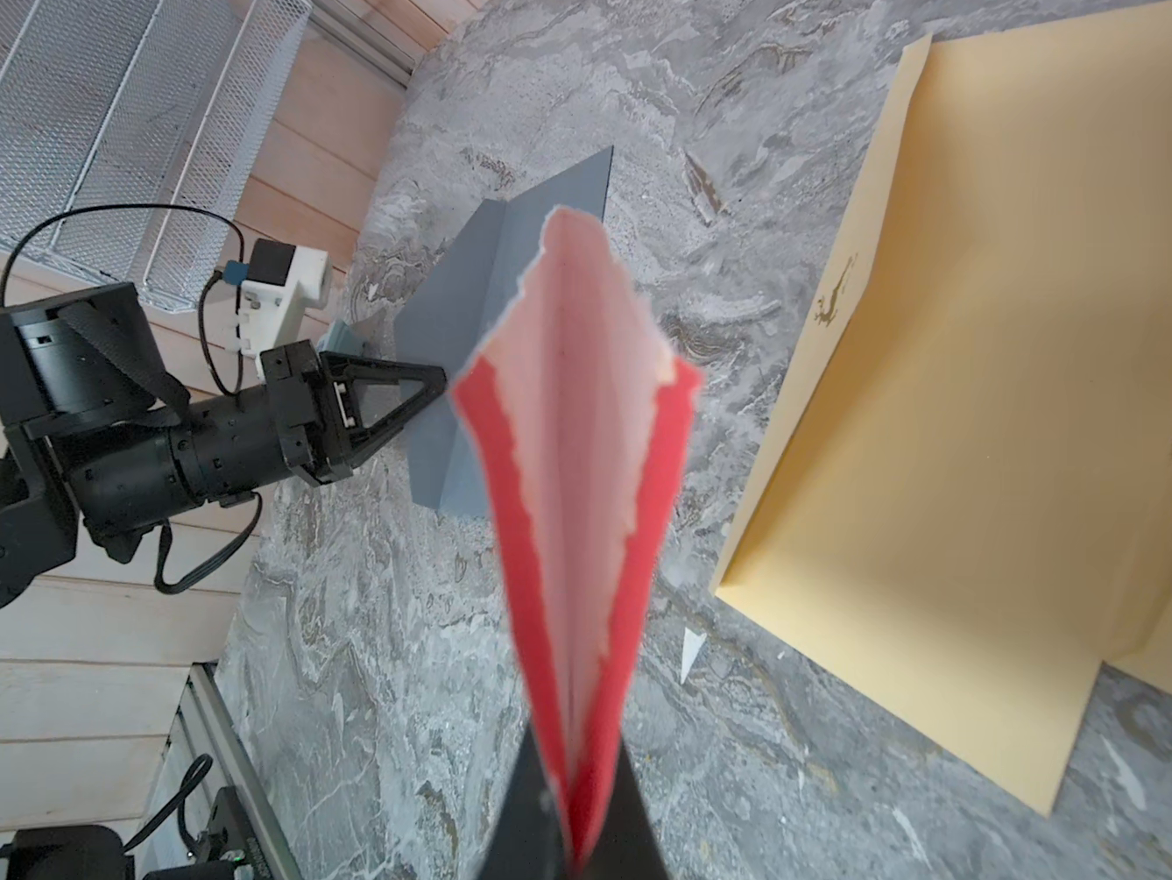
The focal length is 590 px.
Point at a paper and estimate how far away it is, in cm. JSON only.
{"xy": [963, 461], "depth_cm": 18.6}
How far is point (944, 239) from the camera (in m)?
0.210
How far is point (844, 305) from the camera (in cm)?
23.0
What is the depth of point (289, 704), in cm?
47.6
